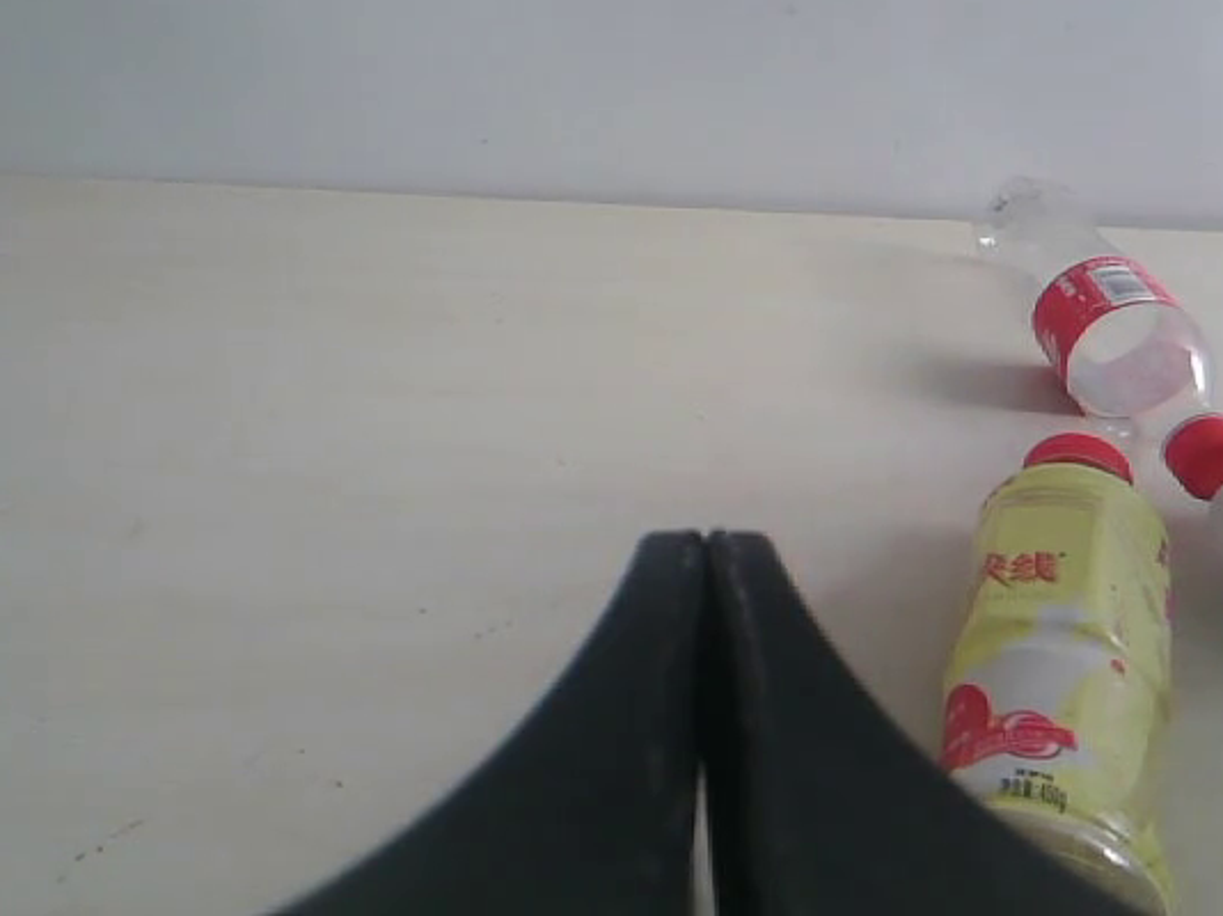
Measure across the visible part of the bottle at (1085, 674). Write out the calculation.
Real size ≈ 6.2 cm
Edge pixels: (947, 674), (1169, 674)
Apparent size = 1169 - 947 = 222 px
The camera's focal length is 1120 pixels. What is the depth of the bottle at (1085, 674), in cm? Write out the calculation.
Distance = focal length × real size / apparent size = 1120 × 6.2 / 222 = 31.3 cm
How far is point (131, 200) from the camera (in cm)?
63.0
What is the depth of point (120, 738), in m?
0.33
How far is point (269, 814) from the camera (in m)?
0.31
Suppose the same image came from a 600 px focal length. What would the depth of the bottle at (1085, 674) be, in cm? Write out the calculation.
Distance = focal length × real size / apparent size = 600 × 6.2 / 222 = 16.8 cm
